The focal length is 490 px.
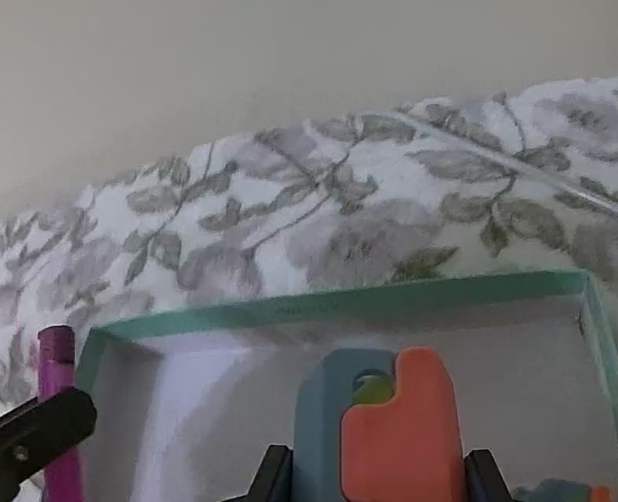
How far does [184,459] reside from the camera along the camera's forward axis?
19.5 cm

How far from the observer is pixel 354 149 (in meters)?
0.305

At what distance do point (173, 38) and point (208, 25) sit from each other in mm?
29

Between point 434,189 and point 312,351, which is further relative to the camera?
point 434,189

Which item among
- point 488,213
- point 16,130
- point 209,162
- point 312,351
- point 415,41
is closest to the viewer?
point 312,351

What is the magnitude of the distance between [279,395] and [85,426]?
0.084m

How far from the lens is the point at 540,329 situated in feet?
0.592

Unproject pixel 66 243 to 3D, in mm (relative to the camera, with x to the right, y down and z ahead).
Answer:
(-193, -12, 353)

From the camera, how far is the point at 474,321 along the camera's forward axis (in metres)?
0.189

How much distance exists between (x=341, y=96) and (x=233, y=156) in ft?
0.288

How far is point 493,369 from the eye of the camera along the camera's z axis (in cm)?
17.7

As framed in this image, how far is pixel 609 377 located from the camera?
0.455ft

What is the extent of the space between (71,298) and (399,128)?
0.805 feet

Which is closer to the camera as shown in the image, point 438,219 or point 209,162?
point 438,219

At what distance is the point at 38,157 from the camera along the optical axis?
0.403 meters

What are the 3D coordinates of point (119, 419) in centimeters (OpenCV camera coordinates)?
(-9.8, 8.0, 22.1)

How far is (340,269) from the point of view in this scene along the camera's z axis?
239 millimetres

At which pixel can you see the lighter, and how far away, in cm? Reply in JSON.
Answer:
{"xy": [65, 498], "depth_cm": 14.3}
